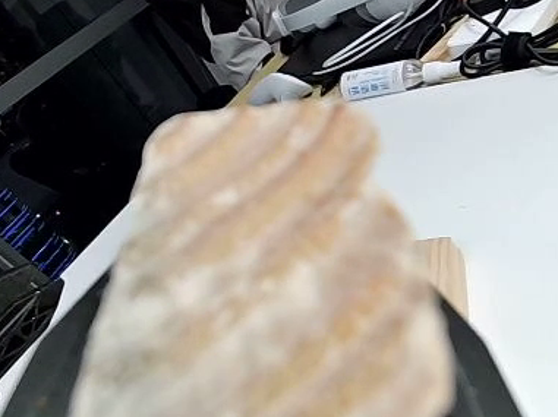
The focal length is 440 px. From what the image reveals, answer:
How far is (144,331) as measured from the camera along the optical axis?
0.206ft

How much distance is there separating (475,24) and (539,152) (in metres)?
0.232

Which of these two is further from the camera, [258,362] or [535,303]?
[535,303]

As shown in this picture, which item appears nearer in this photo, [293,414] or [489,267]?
[293,414]

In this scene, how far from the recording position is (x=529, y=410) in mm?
226

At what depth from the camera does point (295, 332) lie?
0.205ft

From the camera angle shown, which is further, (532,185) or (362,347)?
(532,185)

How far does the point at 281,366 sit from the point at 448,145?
38.1 cm

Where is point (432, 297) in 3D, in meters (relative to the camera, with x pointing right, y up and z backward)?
(0.024, -0.014, -0.071)

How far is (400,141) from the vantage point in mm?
443

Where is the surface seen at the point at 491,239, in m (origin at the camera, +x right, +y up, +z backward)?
(0.143, -0.020, -0.308)

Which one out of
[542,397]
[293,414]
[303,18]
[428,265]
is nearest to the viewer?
[293,414]

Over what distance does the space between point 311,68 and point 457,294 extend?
19.73 inches

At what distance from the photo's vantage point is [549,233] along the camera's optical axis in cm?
28.9

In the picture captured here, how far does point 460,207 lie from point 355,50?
1.144 ft

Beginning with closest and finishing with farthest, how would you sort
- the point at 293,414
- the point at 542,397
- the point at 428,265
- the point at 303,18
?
the point at 293,414, the point at 542,397, the point at 428,265, the point at 303,18

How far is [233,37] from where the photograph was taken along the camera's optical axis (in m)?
1.093

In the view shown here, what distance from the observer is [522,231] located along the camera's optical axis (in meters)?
0.300

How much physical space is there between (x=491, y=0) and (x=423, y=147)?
0.217 metres

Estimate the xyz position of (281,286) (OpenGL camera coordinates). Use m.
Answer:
(0.000, -0.011, -0.065)

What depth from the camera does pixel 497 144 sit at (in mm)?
372

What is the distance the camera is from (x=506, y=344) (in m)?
0.254

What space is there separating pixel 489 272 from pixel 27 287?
29.2cm
